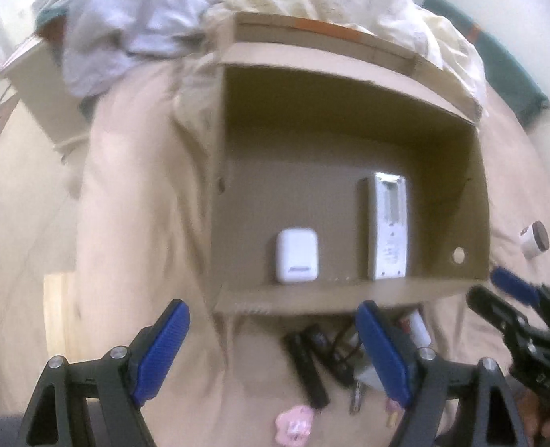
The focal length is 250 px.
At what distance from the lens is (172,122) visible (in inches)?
11.84

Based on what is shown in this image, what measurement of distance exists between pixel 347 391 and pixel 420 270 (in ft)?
0.570

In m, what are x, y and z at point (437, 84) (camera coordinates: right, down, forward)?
(0.232, -0.203, 0.255)

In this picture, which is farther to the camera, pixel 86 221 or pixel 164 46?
pixel 164 46

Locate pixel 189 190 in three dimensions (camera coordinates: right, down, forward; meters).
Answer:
(-0.097, -0.038, 0.266)

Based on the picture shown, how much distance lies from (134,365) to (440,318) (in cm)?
33.1

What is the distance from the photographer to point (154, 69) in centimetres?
34.8

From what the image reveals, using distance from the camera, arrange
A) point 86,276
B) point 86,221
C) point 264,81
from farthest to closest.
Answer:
1. point 86,221
2. point 86,276
3. point 264,81

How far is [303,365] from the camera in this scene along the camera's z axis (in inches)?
8.43

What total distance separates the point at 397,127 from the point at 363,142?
5.1cm

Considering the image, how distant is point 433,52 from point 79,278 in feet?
2.043

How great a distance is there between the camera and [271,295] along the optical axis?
192 mm

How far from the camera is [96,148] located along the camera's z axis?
0.905 ft

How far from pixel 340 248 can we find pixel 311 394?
0.160m

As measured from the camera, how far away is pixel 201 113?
10.59 inches

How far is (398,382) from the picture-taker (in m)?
0.057

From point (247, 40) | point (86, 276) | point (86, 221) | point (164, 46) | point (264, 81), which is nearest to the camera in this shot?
point (264, 81)

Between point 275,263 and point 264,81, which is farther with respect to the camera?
point 275,263

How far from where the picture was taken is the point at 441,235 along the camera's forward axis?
0.884 feet

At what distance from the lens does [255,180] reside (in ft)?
0.851

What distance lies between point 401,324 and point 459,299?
11.8 centimetres

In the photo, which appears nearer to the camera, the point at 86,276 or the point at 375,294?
the point at 375,294

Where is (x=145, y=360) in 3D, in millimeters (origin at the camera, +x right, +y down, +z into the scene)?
(-43, 45, 64)
